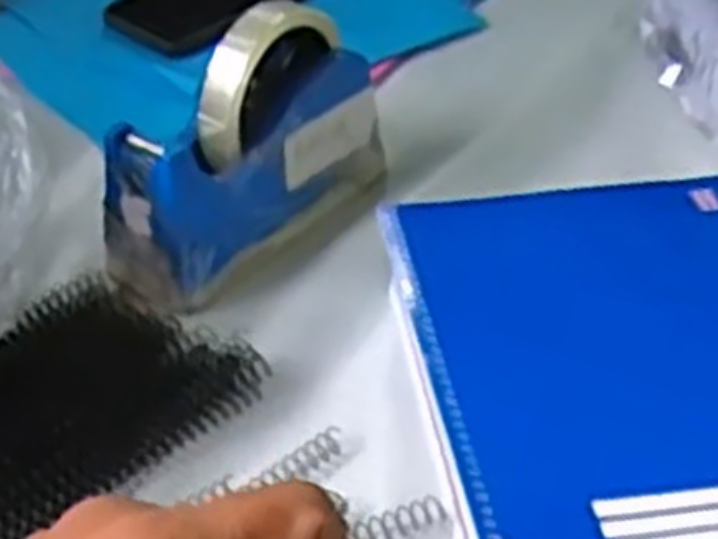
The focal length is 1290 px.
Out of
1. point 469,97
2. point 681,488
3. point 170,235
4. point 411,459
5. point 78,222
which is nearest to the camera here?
point 681,488

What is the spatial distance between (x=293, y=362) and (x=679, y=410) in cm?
17.6

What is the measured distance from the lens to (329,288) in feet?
2.06

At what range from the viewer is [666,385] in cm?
51.2

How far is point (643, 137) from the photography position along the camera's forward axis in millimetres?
742

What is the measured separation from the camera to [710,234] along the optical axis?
1.951 ft

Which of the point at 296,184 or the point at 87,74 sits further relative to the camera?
the point at 87,74

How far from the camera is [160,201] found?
607 millimetres

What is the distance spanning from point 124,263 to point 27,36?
0.27 meters

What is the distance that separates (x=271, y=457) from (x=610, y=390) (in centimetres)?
14.2

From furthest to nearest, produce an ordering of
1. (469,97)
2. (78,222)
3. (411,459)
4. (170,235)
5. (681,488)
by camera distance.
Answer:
(469,97)
(78,222)
(170,235)
(411,459)
(681,488)

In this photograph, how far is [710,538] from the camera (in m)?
0.45

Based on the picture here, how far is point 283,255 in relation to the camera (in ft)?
2.17

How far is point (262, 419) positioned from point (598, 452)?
153mm

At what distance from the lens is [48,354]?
24.04 inches

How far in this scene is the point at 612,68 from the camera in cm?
80.0

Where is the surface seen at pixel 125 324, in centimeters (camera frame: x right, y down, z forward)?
(-11.9, 2.8, 64.8)

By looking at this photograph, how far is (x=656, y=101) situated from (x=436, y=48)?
0.15 meters

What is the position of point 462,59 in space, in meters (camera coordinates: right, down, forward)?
(0.064, -0.132, 0.822)

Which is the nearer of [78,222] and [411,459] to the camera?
[411,459]

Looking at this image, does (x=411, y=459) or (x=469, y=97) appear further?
(x=469, y=97)

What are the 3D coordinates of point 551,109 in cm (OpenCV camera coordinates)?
(11.3, -9.4, 77.4)

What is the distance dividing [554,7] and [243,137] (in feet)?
1.05
